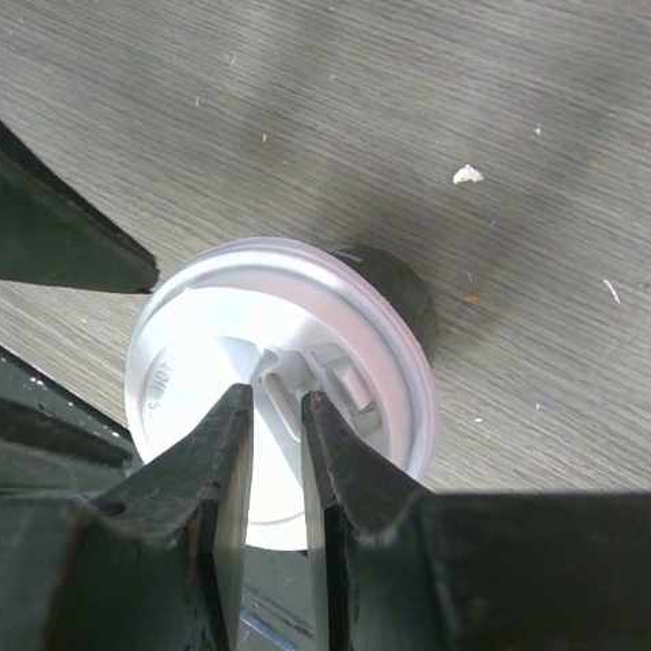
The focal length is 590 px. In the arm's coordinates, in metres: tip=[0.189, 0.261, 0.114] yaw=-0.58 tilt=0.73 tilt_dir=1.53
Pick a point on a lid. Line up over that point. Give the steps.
Lid: at (267, 318)
Where the gripper would land: (275, 404)
Offset right in the picture ~ -0.002 m
Offset up in the picture ~ 0.023 m
Picture right, in the arm's axes = (cos(yaw), sin(yaw)) = (cos(-0.58), sin(-0.58)) = (0.836, -0.548)
Picture up, in the arm's axes = (-sin(yaw), cos(yaw)) = (0.548, 0.836)
Move = offset right * picture right + offset up * picture up = -0.002 * (0.836, -0.548) + 0.023 * (0.548, 0.836) = (0.011, 0.020) m
New position = tip + move = (0.189, 0.261) + (0.011, 0.020) = (0.200, 0.281) m
Distance to move = sqrt(0.011**2 + 0.020**2) = 0.023 m
Lined up already (within 0.02 m)? 0.023 >= 0.02, so no
